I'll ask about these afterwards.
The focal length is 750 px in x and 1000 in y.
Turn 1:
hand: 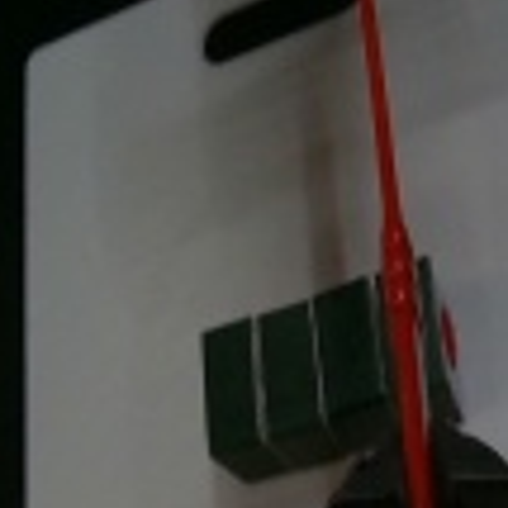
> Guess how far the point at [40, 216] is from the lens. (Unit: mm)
roughly 372 mm
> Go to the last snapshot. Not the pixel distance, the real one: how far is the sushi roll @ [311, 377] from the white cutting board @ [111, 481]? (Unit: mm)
roughly 104 mm
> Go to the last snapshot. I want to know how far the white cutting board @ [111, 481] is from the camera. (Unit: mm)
roughly 311 mm
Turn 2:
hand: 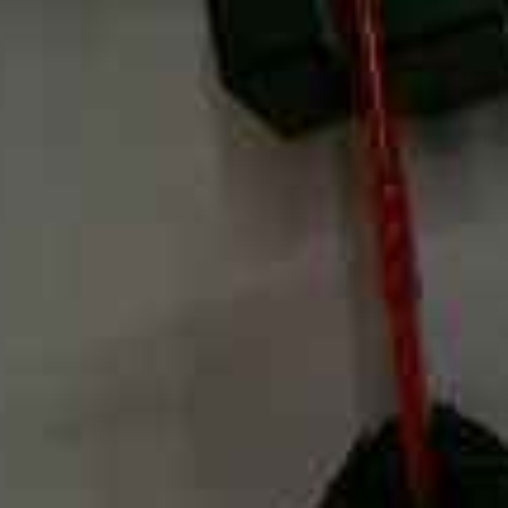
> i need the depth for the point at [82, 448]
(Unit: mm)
roughly 186 mm
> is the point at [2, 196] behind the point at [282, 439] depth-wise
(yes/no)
yes
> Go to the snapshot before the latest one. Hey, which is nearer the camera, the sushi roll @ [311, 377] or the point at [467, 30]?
the sushi roll @ [311, 377]
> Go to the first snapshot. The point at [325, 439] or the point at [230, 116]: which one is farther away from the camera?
the point at [230, 116]
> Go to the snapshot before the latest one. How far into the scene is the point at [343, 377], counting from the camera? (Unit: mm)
roughly 246 mm
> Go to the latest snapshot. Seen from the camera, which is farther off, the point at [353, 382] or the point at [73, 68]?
the point at [73, 68]
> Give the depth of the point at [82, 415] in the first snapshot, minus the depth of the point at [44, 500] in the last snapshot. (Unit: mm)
138 mm
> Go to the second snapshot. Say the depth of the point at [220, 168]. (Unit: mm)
roughly 178 mm
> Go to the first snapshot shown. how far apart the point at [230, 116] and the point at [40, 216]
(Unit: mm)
roughly 97 mm
